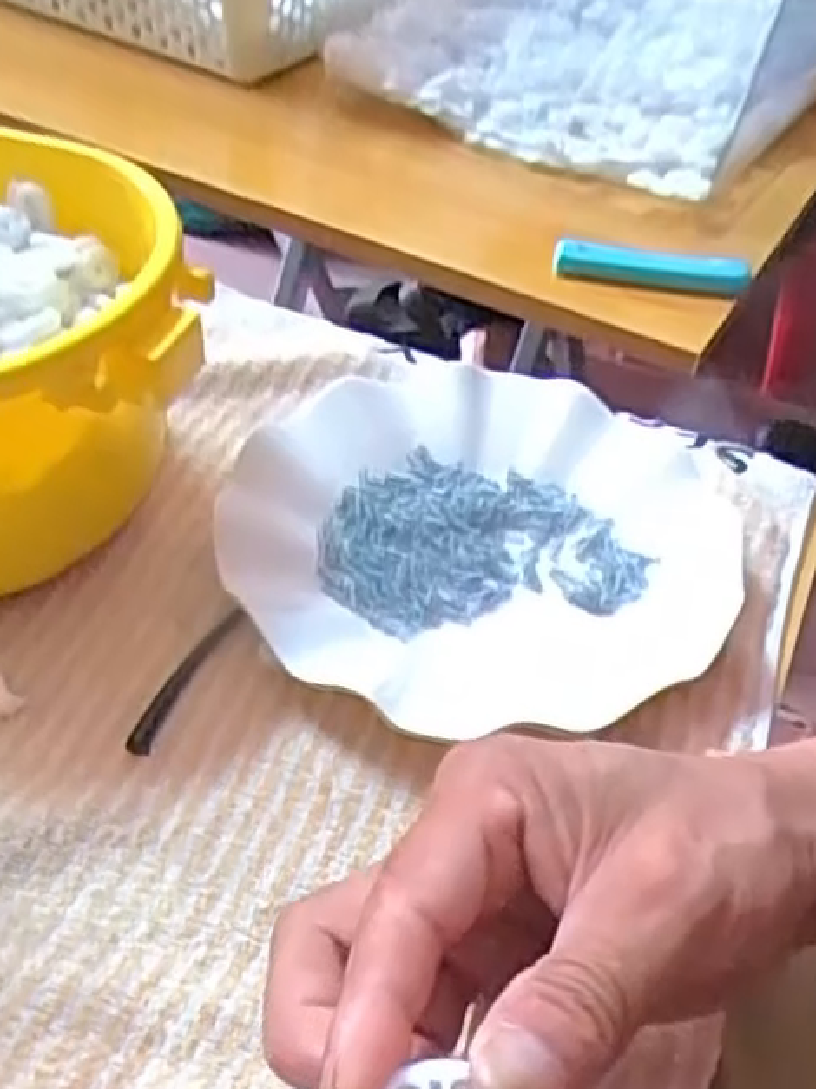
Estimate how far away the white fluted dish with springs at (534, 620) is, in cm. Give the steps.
Opposite edges: (214, 550), (745, 550)
Real span ≈ 19.8 cm
Apparent span = 745 − 214 = 531 px
Focal length ≈ 1170 px
Depth = focal length × real span ÷ apparent span = 1170 × 19.8 ÷ 531 = 43.6 cm
